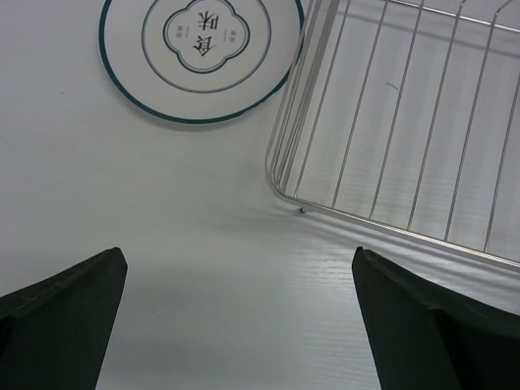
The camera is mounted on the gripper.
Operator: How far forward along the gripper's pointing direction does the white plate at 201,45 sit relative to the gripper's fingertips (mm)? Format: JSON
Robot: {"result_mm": 256}
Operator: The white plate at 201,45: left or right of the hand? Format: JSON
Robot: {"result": "left"}
